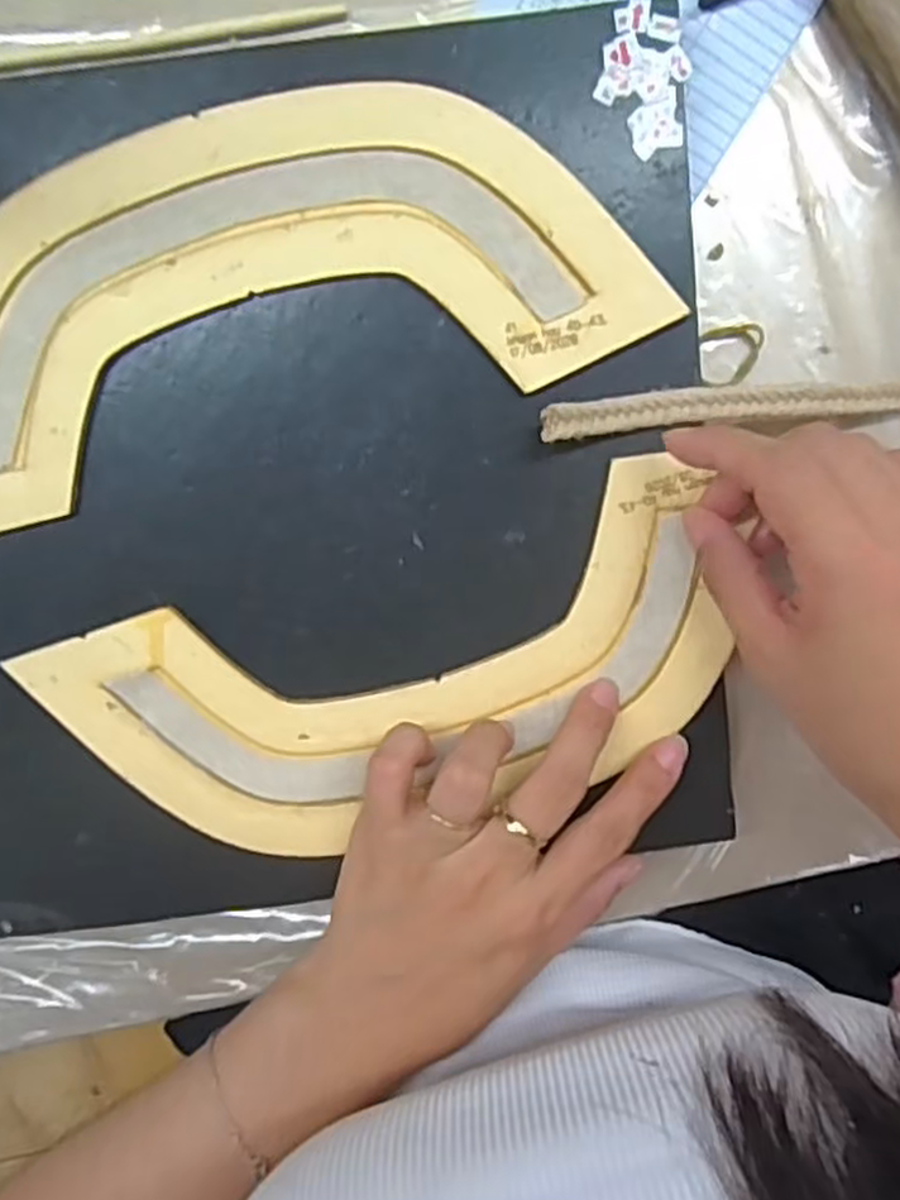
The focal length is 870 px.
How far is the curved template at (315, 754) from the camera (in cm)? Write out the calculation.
Edges: (28, 695), (704, 473)
True span ≈ 26.2 cm
Span in pixels = sqrt((704 - 28)^2 + (695 - 473)^2) = 712 px
Depth = focal length * true span / span in pixels = 870 * 26.2 / 712 = 32.0 cm
